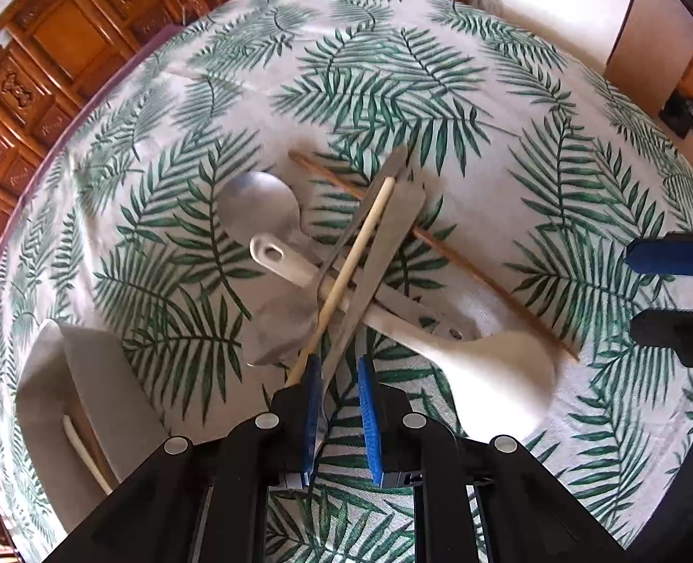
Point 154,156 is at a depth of 20.6 cm.
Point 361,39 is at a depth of 21.4 cm.
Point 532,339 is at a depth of 11.6 cm.
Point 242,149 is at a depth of 18.7 cm.
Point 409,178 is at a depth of 16.1 cm.
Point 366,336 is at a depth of 14.0 cm.
